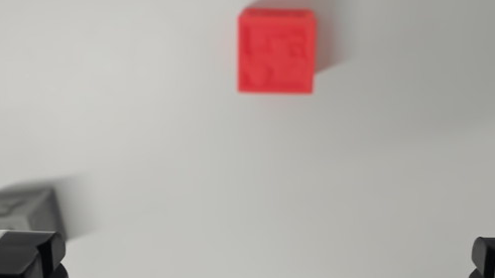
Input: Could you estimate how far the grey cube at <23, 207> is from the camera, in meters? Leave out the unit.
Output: 0.404
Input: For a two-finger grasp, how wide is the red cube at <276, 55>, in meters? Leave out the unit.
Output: 0.053
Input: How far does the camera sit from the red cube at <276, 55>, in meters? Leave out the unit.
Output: 0.357
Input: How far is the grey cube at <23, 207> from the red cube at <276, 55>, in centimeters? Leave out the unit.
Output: 23.4
